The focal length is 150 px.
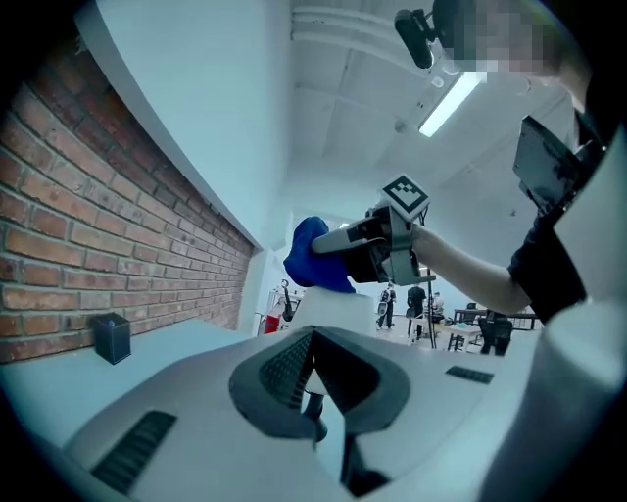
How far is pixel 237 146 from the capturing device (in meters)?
0.652

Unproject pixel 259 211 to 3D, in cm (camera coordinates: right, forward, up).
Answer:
(-50.1, 132.5, 40.0)

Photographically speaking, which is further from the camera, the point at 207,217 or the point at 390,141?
the point at 390,141

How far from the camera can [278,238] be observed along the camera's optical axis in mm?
1830

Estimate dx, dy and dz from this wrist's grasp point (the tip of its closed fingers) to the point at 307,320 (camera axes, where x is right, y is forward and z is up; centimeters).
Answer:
(-1.7, 14.1, -6.6)

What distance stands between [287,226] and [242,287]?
0.951 metres

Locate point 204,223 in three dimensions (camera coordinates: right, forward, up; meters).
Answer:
(-0.629, 0.744, 0.178)

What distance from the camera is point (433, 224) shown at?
93.13 inches

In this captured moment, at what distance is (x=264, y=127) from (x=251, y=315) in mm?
1872

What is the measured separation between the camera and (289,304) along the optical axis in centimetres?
302.4

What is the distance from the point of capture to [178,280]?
597 mm

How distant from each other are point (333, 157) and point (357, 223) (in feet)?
8.905

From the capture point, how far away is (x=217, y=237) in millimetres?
928

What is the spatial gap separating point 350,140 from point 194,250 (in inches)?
99.24

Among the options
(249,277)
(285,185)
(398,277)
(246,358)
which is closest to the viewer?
(246,358)

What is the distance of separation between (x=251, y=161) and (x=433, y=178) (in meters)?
3.308

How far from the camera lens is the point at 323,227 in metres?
0.248

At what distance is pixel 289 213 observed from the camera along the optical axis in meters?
1.940

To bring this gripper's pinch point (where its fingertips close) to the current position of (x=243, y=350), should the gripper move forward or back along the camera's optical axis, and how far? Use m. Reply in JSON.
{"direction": "back", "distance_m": 0.041}

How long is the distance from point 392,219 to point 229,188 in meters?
0.838

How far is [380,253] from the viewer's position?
0.210 meters

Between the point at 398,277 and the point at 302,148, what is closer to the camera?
the point at 398,277

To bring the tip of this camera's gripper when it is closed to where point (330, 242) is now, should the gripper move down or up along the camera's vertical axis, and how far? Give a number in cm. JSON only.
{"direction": "up", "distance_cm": 6.9}

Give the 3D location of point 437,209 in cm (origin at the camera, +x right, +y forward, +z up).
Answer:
(258.1, 244.7, 91.2)

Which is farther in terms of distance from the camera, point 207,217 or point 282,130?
point 282,130

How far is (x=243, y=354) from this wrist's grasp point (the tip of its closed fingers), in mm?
63

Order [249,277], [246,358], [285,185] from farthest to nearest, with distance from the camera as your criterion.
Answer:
[285,185] → [249,277] → [246,358]
